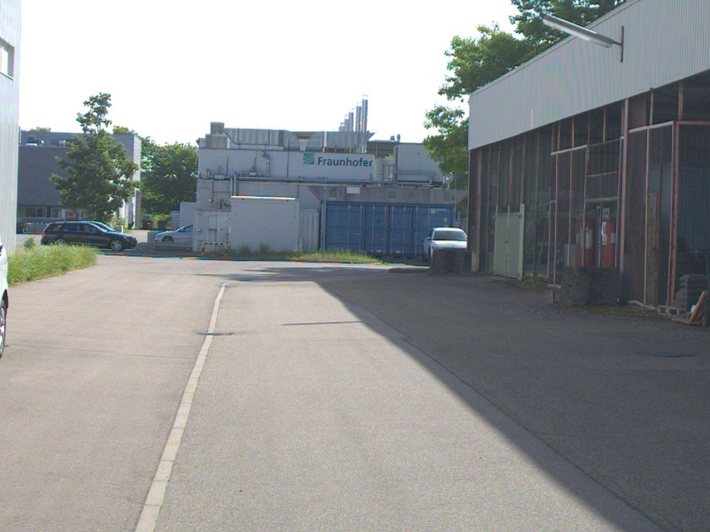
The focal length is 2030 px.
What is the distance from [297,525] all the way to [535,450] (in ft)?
11.4

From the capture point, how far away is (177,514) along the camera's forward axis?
10895 millimetres

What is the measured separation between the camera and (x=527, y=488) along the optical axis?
462 inches

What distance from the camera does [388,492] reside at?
11.6m

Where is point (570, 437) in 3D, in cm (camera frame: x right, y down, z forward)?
(154, 122, 1462)

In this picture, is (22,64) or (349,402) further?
(22,64)

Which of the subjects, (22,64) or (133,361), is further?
(22,64)

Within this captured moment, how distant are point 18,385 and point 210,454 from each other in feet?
15.1

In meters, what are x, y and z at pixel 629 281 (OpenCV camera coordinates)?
(5.04, 0.29, 37.49)

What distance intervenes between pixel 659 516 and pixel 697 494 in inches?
40.6

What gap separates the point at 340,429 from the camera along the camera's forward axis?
15.1m

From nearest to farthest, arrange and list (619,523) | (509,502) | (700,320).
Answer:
(619,523) → (509,502) → (700,320)

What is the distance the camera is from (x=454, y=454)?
1348 cm

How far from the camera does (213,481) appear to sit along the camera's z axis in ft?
40.2

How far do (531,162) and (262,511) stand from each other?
46017mm

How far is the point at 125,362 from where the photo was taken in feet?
71.1

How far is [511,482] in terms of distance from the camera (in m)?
12.1

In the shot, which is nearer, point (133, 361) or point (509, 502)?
point (509, 502)

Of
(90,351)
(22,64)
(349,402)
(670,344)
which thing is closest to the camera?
(349,402)

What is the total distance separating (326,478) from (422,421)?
346 centimetres

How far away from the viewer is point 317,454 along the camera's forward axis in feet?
44.4

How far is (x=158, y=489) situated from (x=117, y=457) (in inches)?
58.6

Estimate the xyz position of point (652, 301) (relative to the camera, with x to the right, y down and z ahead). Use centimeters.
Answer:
(544, 65, 3727)
